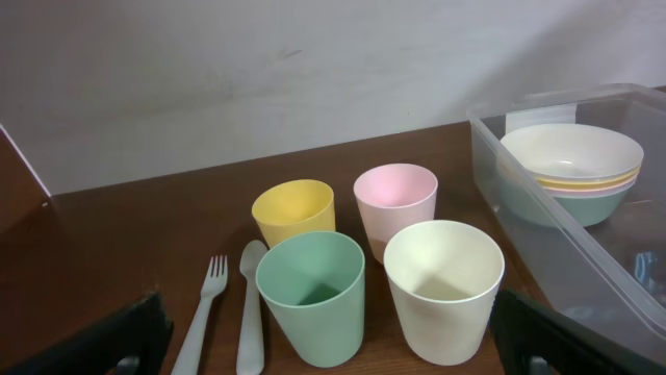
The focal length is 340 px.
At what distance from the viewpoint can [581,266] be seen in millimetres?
207

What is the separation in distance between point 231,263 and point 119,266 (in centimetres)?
15.6

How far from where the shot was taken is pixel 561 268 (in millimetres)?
236

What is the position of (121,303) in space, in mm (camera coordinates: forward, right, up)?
(360, -230, -123)

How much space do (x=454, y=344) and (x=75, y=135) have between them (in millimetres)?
686

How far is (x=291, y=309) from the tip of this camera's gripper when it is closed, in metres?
0.130

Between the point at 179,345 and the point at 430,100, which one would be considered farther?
the point at 430,100

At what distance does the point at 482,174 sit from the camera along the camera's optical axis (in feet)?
1.268

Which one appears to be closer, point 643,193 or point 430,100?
point 643,193

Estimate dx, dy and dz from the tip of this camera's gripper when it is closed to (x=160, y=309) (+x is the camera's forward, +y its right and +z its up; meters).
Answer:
(-0.004, -0.046, 0.001)

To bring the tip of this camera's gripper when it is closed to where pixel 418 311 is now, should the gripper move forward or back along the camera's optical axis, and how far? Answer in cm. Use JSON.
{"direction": "forward", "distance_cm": 11.6}

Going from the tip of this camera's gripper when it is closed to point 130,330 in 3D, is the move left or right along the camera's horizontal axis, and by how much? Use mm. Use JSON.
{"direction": "left", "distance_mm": 46}

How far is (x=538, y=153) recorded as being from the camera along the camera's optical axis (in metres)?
0.376

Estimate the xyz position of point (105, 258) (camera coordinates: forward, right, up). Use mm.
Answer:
(439, -301, -92)

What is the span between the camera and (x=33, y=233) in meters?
0.535

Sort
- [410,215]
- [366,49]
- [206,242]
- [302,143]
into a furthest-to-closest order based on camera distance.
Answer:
[302,143], [366,49], [206,242], [410,215]

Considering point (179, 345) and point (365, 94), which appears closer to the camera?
point (179, 345)

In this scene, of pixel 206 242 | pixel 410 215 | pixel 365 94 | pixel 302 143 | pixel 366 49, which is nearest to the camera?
pixel 410 215

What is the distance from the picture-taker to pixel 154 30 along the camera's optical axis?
518 mm

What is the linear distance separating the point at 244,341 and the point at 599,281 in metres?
0.261

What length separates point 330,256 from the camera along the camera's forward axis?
10.99 inches

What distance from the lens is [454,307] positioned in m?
0.194

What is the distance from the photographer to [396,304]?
0.237 meters

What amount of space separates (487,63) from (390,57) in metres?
0.165

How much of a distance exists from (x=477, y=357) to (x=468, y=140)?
382 mm

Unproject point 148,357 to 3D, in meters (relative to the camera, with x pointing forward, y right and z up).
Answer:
(0.084, -0.047, -0.043)

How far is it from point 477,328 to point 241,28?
1.682ft
